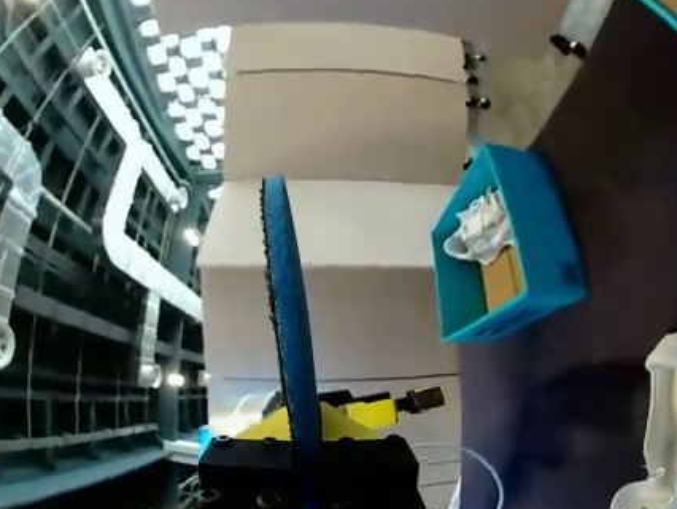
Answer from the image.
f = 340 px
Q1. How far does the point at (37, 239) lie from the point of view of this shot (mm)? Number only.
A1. 3589

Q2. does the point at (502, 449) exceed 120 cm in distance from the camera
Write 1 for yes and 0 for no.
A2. 0

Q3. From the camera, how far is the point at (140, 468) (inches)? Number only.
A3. 188.9

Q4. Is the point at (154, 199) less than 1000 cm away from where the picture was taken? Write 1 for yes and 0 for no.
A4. 1

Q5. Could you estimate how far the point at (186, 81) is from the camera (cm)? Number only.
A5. 504.9

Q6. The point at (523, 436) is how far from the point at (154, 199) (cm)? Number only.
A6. 734.9

